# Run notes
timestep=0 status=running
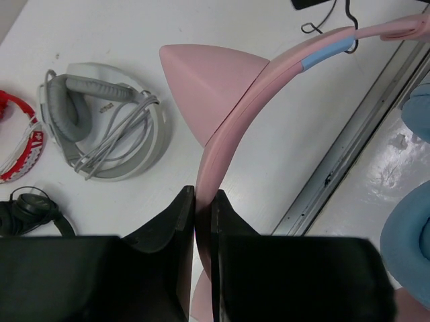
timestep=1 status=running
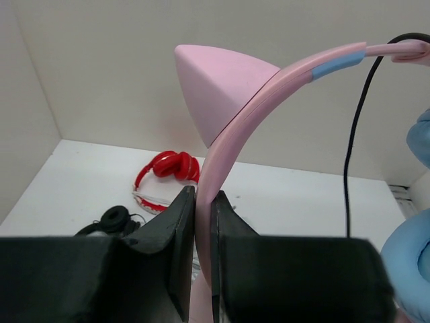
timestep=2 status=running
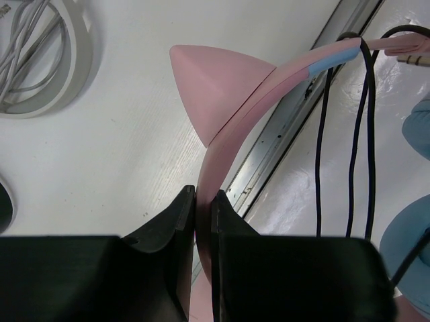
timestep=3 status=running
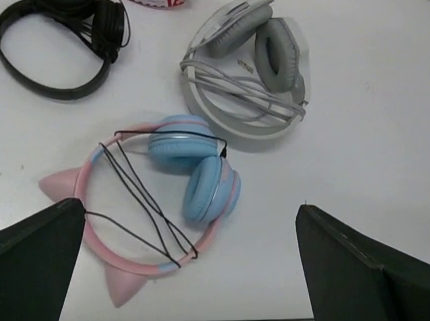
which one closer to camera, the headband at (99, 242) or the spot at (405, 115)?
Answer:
I'd say the headband at (99, 242).
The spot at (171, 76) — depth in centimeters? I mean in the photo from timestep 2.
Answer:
34.5 cm from the camera.
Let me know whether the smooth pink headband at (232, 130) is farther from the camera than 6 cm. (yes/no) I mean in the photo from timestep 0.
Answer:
yes
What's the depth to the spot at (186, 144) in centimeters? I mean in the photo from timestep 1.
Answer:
The camera is 82.6 cm from the spot at (186, 144).
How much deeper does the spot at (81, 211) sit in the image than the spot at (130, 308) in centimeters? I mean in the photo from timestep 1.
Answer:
Around 63.2 cm deeper.
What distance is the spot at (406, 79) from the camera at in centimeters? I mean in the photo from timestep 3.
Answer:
Roughly 79.8 cm.
